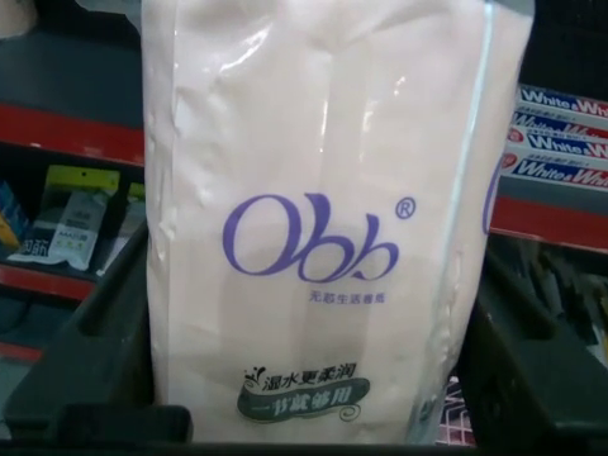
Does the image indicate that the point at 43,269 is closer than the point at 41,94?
No

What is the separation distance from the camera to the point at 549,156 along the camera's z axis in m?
0.452

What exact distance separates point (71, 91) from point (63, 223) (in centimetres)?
41.4

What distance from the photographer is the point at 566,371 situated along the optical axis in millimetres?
78

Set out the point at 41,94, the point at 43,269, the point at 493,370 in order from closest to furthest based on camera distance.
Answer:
the point at 493,370, the point at 41,94, the point at 43,269

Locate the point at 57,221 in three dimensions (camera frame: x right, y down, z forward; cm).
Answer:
(-48.4, -1.4, 76.9)

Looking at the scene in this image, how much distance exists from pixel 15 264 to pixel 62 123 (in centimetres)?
45.7

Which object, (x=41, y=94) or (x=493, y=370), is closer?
(x=493, y=370)

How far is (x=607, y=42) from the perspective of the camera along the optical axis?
0.617m

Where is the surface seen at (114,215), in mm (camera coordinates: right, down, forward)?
(-395, -25, 828)

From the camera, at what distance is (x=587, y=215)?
0.470m

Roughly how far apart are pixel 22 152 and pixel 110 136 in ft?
2.010

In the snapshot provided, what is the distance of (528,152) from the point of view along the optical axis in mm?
449

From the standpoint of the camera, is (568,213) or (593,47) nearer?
(568,213)

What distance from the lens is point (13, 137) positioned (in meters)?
0.428

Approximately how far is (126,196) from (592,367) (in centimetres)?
89.8

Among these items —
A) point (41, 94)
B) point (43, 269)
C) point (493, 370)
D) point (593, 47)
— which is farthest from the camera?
point (43, 269)

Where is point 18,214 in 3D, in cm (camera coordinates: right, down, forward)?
(-53.9, -2.5, 73.1)

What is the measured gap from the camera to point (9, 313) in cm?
102.9

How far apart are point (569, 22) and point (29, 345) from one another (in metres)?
1.288

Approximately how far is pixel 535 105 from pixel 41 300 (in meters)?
1.171

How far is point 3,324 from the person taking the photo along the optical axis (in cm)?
101.4

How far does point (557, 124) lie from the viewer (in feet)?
1.677
